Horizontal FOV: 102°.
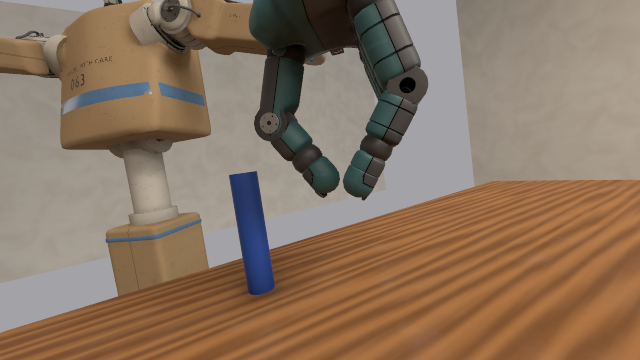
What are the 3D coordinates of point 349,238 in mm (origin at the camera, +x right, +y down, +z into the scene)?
(52, 103, 458)

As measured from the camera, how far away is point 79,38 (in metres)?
0.68

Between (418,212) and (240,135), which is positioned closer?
(418,212)

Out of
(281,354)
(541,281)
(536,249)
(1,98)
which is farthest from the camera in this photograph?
(1,98)

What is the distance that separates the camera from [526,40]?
12.763ft

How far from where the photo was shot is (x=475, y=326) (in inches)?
7.80

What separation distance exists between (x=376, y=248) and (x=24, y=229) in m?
5.37

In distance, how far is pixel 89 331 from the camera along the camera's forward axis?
0.27 meters

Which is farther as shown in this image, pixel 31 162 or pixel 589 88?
pixel 31 162

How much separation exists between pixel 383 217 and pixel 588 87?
4.61 metres

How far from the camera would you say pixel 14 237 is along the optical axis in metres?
3.60

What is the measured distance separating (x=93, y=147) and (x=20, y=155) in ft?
15.04

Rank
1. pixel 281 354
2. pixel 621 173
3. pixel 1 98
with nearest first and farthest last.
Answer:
pixel 281 354 < pixel 621 173 < pixel 1 98

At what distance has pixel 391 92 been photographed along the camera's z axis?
16.5 cm

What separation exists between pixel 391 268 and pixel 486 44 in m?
5.39

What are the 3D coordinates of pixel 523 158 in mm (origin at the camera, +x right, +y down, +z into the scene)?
(3244, -343, 4154)

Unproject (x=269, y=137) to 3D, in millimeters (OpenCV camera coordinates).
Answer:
(-44, -37, 229)

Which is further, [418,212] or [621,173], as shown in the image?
[621,173]

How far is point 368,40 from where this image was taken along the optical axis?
0.541 ft

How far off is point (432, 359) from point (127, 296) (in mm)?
373

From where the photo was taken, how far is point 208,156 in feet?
16.03

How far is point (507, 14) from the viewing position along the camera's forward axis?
158.99 inches

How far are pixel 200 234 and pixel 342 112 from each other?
19.742ft
